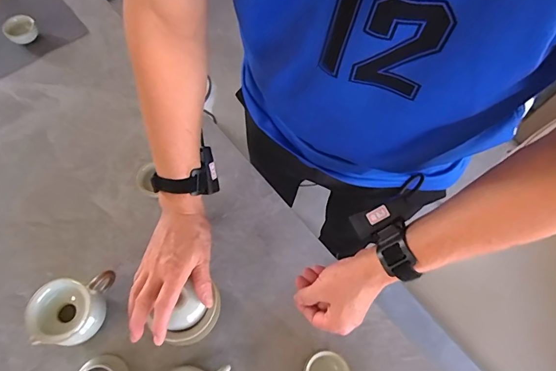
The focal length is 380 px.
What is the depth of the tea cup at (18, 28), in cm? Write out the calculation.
Edges: (2, 31), (39, 31)
Physical size ≈ 7.5 cm
Size in pixels = 39 − 2 = 37 px
Distance = focal length × physical size ÷ size in pixels = 380 × 7.5 ÷ 37 = 77.0 cm
